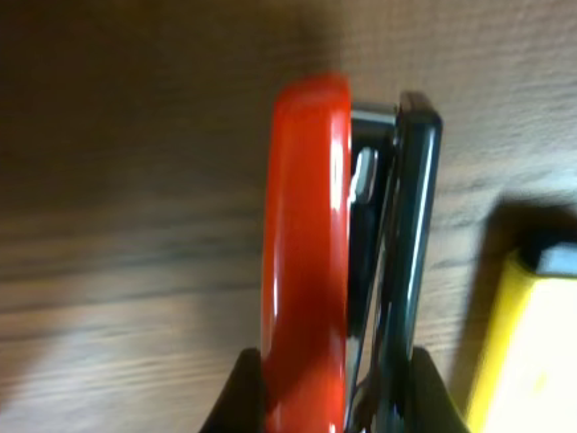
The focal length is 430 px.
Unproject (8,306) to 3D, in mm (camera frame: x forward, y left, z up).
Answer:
(126, 76, -25)

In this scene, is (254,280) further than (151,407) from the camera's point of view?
No

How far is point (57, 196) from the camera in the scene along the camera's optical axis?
0.110 metres

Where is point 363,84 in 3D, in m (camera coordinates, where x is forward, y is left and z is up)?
(0.092, -0.017, 0.029)

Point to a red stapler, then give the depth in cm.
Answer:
(312, 240), 6.7 cm

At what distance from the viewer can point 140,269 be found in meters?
0.117

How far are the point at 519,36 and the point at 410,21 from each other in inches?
0.92

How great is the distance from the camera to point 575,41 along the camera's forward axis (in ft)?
0.275

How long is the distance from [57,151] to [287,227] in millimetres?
67

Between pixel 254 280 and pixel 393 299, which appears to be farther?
pixel 254 280

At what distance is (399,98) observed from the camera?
0.093 metres

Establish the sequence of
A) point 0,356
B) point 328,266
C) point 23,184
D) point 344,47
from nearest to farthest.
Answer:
point 328,266
point 344,47
point 23,184
point 0,356

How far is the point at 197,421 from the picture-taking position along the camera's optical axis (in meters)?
0.139

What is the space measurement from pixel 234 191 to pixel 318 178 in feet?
0.141

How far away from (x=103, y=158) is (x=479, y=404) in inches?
4.64

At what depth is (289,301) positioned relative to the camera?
0.069 meters

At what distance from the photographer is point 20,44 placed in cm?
9.6

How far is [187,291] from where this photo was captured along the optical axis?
0.389 ft
